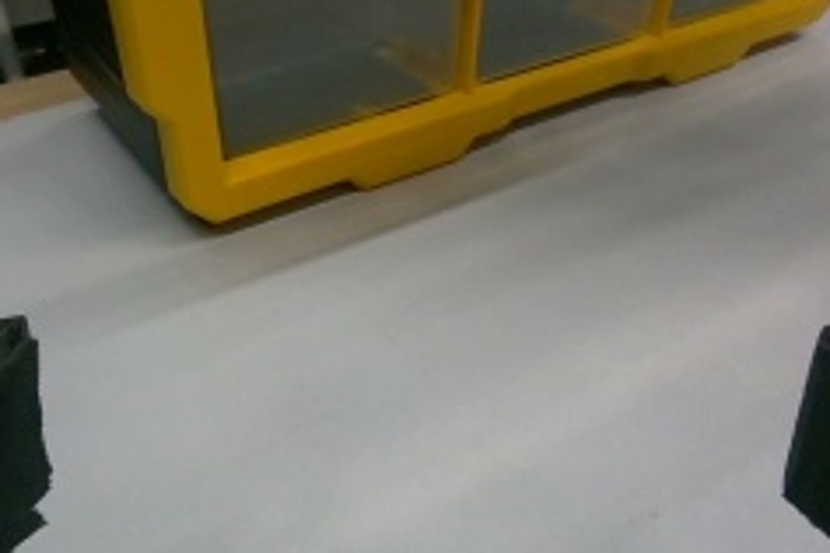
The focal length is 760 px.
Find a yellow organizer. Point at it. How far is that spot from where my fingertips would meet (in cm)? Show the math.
Where the fingertips would meet: at (408, 373), depth ≈ 11.4 cm
Yellow organizer: at (313, 40), depth ≈ 28.0 cm
Forward = object depth − fingertip depth = 28.0 − 11.4 = 16.6 cm
Right of the fingertips ≈ -2.1 cm
Down from the fingertips ≈ -11.2 cm
Total distance = √(forward² + right² + down²) = √(16.6² + (-2.1)² + (-11.2)²) = 20.1 cm
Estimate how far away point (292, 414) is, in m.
0.225
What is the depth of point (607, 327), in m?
0.252
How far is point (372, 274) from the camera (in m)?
0.276
